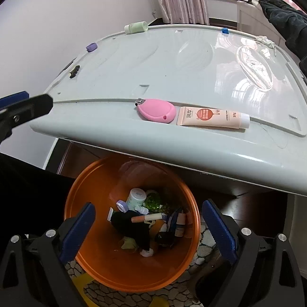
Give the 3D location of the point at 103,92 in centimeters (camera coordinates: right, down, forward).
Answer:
(-8.1, -10.3, 21.6)

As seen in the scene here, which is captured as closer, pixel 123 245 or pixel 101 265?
pixel 101 265

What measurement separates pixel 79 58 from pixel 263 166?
1.708 feet

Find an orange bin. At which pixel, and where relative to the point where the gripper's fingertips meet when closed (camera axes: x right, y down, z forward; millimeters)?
(72, 196), offset (-152, 33, 110)

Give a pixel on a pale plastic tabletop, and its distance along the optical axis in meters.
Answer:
(194, 151), 0.134 meters

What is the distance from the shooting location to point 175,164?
14.6cm

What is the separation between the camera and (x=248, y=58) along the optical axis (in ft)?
0.644

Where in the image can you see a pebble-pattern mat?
(123, 295)

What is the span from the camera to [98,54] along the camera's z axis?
1.067ft

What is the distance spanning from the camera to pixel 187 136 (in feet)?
0.460

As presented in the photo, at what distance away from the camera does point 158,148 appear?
14.6 centimetres

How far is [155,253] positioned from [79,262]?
203 millimetres

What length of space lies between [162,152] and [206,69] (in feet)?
0.529

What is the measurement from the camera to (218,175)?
0.440 ft

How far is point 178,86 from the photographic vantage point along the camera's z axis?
0.183 m

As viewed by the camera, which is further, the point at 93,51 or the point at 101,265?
the point at 93,51

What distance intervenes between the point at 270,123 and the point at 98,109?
0.760ft

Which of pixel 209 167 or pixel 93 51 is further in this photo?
pixel 93 51

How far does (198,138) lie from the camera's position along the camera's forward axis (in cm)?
13.7

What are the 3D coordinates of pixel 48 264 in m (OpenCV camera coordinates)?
(-0.049, 0.050, 0.038)
